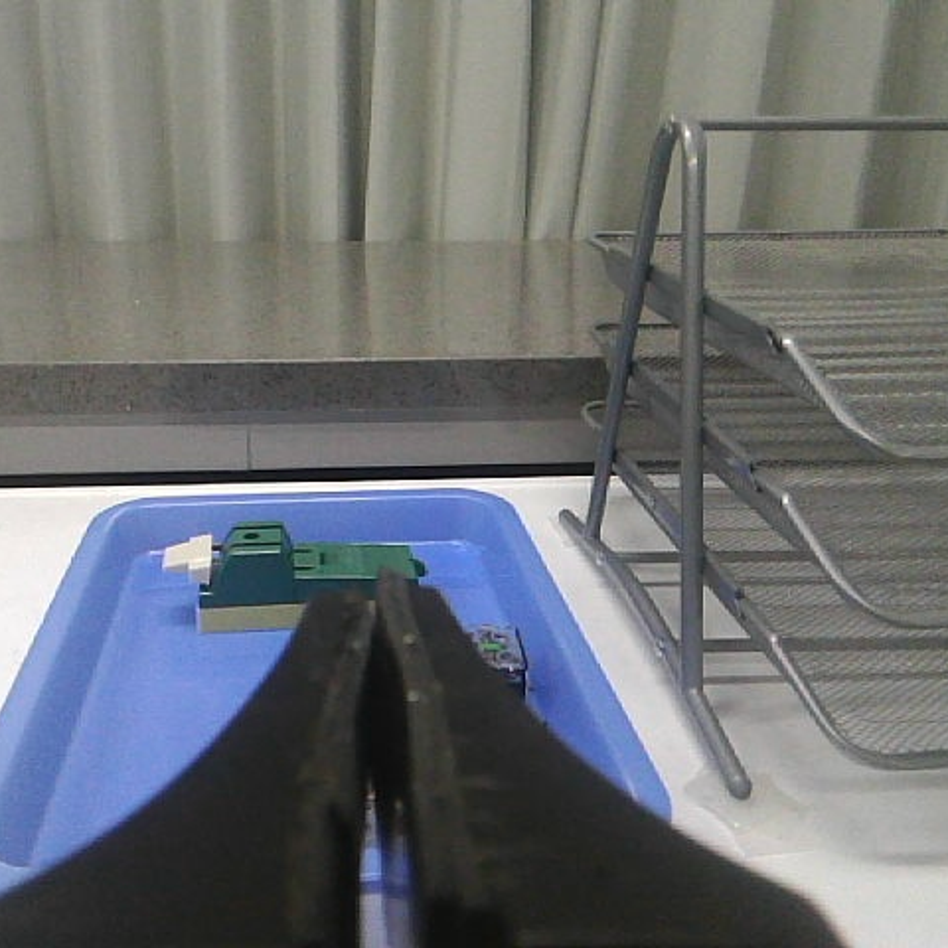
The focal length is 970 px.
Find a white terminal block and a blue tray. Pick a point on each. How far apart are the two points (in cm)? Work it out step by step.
White terminal block: at (194, 553), depth ≈ 52.5 cm
Blue tray: at (123, 692), depth ≈ 47.2 cm
Gap across the image ≈ 6.5 cm
Depth gap = 52.5 - 47.2 = 5.3 cm
Total distance = √(gap across the image² + depth gap²) = √(6.5² + 5.3²) = 8.4 cm
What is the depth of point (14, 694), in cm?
42.7
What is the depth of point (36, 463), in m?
0.722
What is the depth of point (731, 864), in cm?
6.4
